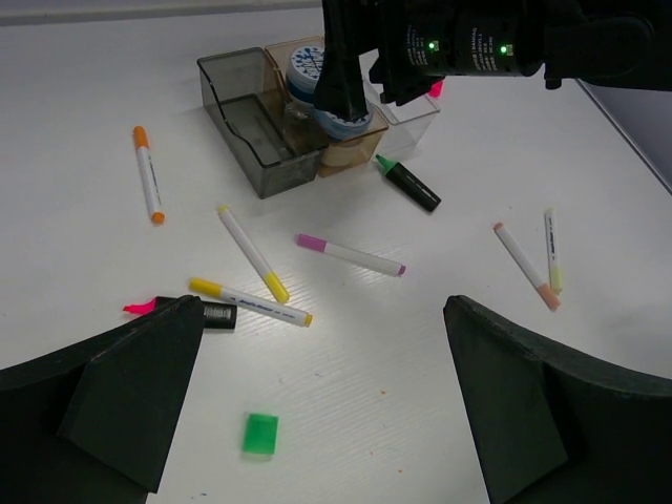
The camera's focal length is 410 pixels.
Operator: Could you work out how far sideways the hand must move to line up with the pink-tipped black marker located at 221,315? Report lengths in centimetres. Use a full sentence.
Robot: Lining my fingers up with the pink-tipped black marker located at 221,315 takes a sideways move of 10.3 cm to the left.
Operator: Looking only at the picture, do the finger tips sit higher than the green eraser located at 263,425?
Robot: Yes.
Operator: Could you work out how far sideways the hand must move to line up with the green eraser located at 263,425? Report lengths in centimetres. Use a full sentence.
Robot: Lining my fingers up with the green eraser located at 263,425 takes a sideways move of 5.9 cm to the left.
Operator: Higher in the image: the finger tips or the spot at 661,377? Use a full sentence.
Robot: The finger tips are higher in the image.
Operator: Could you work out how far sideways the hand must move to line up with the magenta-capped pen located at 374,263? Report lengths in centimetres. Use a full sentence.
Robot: Lining my fingers up with the magenta-capped pen located at 374,263 takes a sideways move of 4.6 cm to the right.
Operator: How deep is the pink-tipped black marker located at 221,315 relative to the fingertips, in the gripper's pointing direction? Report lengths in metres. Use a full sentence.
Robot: Measured along the approach axis, the fingertips are short of the pink-tipped black marker located at 221,315 by 0.117 m.
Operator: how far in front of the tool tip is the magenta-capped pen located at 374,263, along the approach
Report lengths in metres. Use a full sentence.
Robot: The axial distance from the jaws to the magenta-capped pen located at 374,263 is 0.200 m.
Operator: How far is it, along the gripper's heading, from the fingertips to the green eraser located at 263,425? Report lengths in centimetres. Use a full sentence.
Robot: Along the gripper's pointing direction, the green eraser located at 263,425 lies ahead of the fingertips by 2.8 cm.
